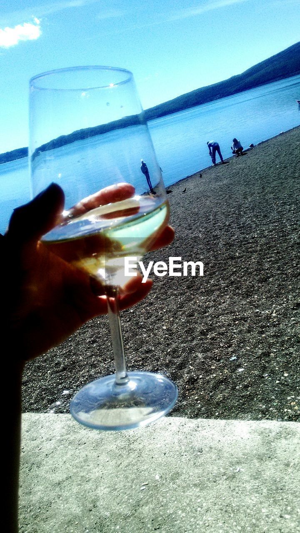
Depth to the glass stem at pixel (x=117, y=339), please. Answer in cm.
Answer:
41.7 centimeters
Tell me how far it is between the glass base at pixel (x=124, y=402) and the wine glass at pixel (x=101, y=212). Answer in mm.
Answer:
130 millimeters
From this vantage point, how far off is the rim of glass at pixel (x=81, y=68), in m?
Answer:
0.380 meters
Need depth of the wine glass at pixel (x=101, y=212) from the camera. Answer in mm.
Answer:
387 millimeters
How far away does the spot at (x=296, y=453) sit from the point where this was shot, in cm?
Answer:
48.4 centimeters
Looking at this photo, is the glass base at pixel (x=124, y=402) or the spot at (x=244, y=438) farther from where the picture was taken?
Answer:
the spot at (x=244, y=438)
